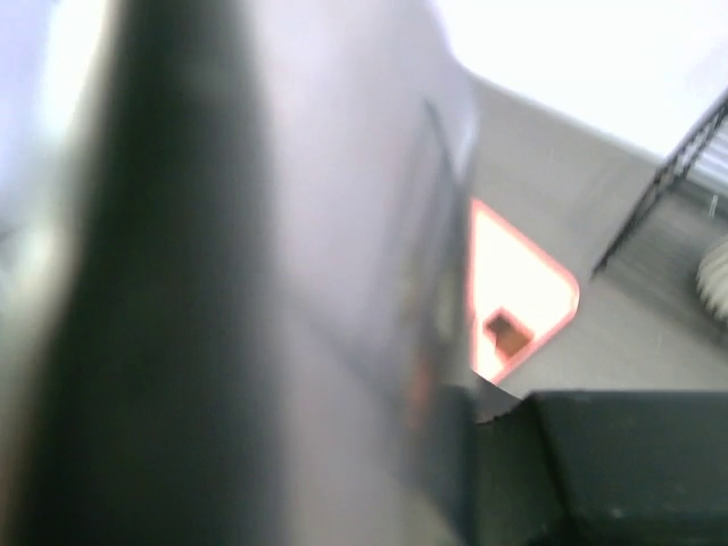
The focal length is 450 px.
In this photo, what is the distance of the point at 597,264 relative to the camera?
1.634 feet

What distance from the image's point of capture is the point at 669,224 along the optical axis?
1.706 ft

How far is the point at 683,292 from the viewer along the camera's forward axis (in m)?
0.470

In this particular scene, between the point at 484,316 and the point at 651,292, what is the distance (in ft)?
0.601

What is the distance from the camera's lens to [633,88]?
607 millimetres

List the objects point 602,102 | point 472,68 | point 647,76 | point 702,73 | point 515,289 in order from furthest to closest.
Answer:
1. point 472,68
2. point 602,102
3. point 647,76
4. point 702,73
5. point 515,289

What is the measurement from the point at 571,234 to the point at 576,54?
29.7 cm

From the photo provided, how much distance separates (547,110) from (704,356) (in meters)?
0.390

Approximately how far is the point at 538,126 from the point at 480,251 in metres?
0.245

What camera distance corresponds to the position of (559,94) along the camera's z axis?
2.183 feet

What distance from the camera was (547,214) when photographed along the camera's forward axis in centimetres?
54.2

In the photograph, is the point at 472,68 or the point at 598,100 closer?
the point at 598,100

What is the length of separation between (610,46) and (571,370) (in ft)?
1.482

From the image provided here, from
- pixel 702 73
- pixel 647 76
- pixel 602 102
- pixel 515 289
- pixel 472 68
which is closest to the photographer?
pixel 515 289

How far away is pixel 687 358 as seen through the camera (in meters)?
0.432

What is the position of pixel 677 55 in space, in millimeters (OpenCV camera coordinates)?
(387, -270, 548)

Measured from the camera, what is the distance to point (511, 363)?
439 mm

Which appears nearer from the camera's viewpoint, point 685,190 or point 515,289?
point 515,289

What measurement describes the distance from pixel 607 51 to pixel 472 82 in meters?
0.187

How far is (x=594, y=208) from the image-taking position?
54.2cm

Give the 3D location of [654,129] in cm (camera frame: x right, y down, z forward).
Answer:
(40.2, -19.9, 61.3)

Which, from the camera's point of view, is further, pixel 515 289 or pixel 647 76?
pixel 647 76

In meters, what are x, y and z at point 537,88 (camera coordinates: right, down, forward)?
(0.262, -0.282, 0.676)
